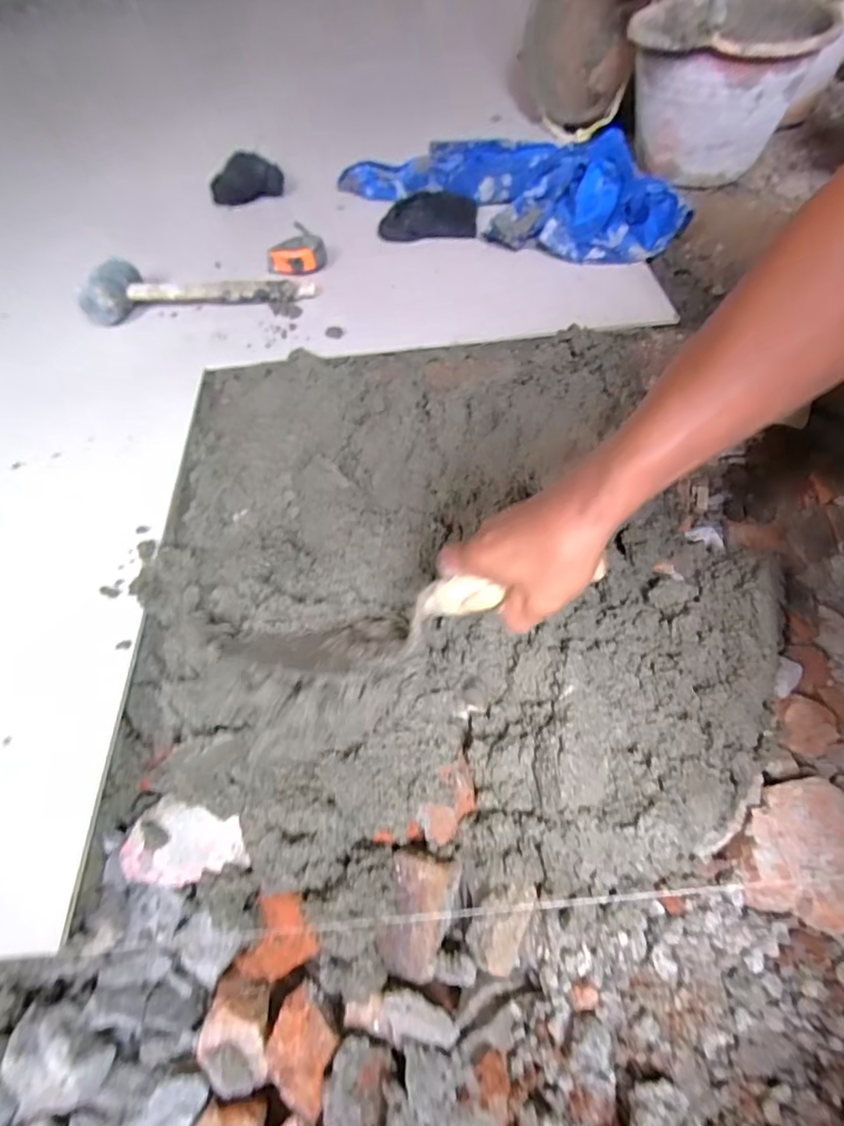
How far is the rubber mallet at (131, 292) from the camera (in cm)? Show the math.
Endpoints: (78, 293), (317, 293)
Actual size ≈ 32.6 cm
Apparent size = 317 − 78 = 239 px
Focal length ≈ 540 px
Distance = focal length × actual size / apparent size = 540 × 32.6 / 239 = 73.7 cm
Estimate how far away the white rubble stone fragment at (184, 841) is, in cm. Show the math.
Endpoints: (118, 854), (249, 855)
Actual size ≈ 9.6 cm
Apparent size = √((249 − 118)² + (855 − 854)²) = 131 px
Distance = focal length × actual size / apparent size = 540 × 9.6 / 131 = 39.6 cm
